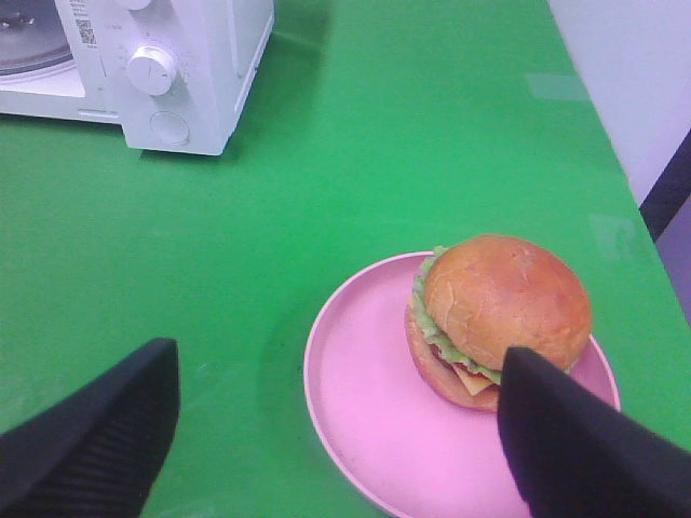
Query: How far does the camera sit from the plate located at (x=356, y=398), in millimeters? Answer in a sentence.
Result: The camera sees the plate located at (x=356, y=398) at a depth of 373 millimeters.
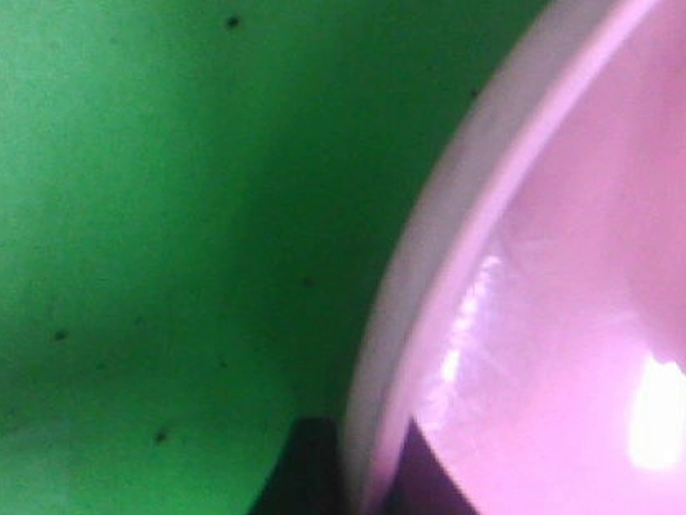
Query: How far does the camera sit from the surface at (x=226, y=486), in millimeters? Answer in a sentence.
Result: The camera sees the surface at (x=226, y=486) at a depth of 132 millimeters.
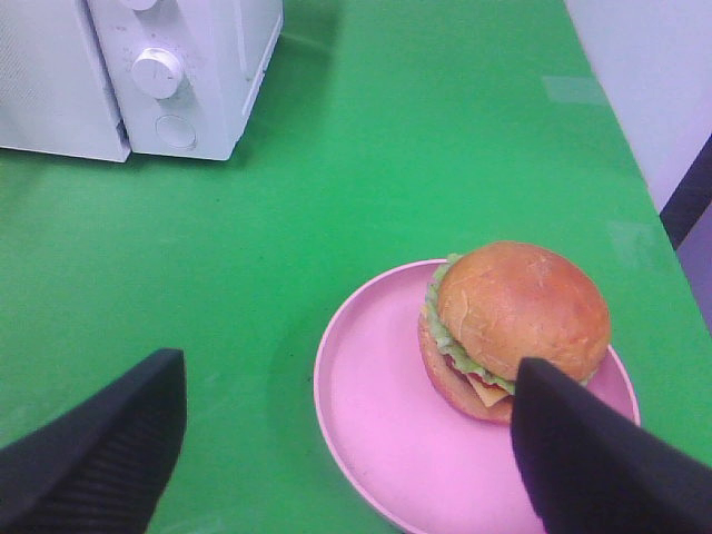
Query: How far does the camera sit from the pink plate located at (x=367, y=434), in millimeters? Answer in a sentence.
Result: The camera sees the pink plate located at (x=367, y=434) at a depth of 363 millimeters.
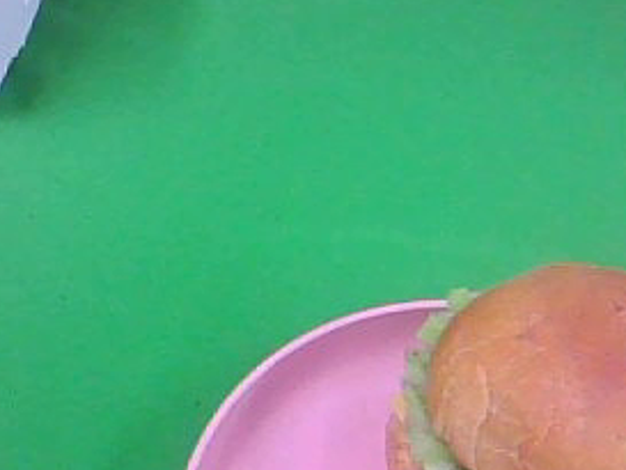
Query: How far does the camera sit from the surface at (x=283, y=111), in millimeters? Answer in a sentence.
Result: The camera sees the surface at (x=283, y=111) at a depth of 544 millimeters.
